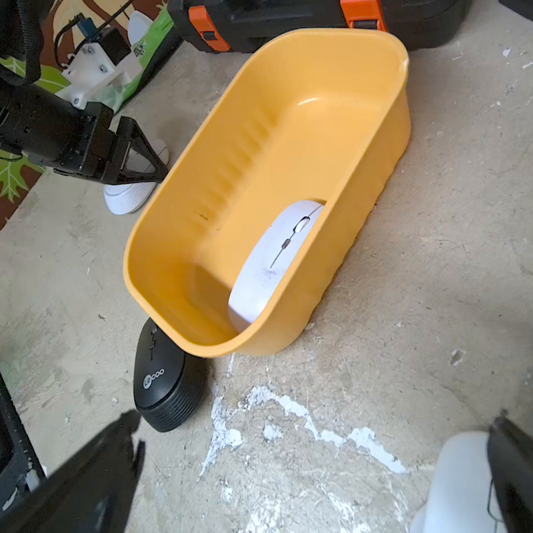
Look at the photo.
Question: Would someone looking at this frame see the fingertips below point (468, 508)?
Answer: No.

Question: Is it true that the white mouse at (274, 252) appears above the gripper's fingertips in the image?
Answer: Yes.

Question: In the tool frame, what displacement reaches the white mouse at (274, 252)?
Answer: 25 mm left, 43 mm down, 175 mm forward.

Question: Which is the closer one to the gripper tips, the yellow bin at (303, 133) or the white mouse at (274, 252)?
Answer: The white mouse.

